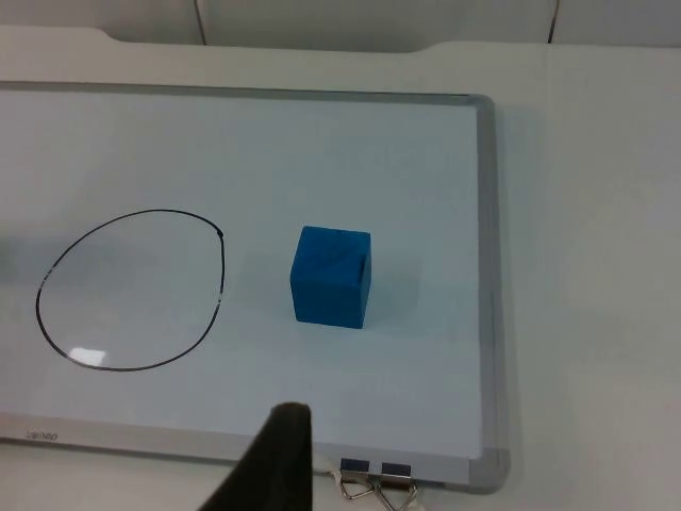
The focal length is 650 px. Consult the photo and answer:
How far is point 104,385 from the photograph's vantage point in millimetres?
449

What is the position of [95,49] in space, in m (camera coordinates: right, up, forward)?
(-0.275, 0.254, 0.739)

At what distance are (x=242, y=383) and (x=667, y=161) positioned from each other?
0.415 meters

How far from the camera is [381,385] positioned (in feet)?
1.432

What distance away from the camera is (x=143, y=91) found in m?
0.672

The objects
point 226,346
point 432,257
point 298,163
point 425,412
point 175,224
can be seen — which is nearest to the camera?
point 425,412

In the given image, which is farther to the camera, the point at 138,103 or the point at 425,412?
the point at 138,103

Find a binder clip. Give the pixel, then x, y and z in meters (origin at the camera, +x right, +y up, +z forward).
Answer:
(371, 479), at (0.020, -0.125, 0.397)

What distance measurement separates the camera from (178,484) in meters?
0.404

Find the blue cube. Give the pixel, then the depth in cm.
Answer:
(332, 276), 43.1 cm

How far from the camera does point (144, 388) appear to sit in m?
0.446

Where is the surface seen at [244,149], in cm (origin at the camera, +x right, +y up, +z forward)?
(-8.8, 11.6, 60.4)

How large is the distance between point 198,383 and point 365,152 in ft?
0.870

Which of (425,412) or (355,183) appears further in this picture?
(355,183)

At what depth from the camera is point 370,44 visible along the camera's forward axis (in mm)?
757

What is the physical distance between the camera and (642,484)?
0.392 metres

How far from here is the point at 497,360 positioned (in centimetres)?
44.7

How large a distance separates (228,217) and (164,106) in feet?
0.588

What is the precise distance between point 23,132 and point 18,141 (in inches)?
0.51
